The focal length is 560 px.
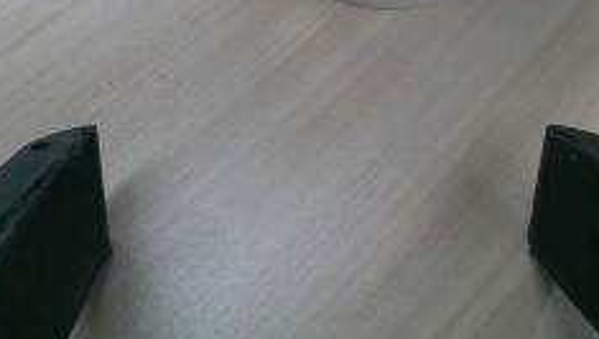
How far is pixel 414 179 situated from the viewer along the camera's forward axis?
0.114m

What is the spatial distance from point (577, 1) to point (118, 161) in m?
0.113

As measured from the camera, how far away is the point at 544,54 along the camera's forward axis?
12.6cm

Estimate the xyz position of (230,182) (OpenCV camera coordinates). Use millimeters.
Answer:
(-14, 2, 114)

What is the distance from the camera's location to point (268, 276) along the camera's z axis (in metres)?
0.106

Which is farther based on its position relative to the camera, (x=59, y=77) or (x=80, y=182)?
(x=59, y=77)

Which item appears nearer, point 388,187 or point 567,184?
point 567,184

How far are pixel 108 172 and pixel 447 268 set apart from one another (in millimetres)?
70

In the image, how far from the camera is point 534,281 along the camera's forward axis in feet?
0.349

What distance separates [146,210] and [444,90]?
0.225ft

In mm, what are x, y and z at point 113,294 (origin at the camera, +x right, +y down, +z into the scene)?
(-35, 23, 105)

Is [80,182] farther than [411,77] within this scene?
No

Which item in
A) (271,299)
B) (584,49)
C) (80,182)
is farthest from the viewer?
(584,49)

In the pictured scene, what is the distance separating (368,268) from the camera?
0.350 ft

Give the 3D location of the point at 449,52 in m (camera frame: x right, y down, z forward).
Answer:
(0.034, -0.027, 0.127)

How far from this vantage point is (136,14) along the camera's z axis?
13.1 cm

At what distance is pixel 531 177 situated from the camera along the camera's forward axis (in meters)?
0.115

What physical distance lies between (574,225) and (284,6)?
3.17 inches

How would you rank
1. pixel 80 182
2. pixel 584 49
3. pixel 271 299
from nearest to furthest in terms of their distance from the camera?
pixel 80 182 < pixel 271 299 < pixel 584 49

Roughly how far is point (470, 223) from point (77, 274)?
72mm

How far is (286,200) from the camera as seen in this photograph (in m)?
0.113

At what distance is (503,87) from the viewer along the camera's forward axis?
123mm

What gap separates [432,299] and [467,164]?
29mm
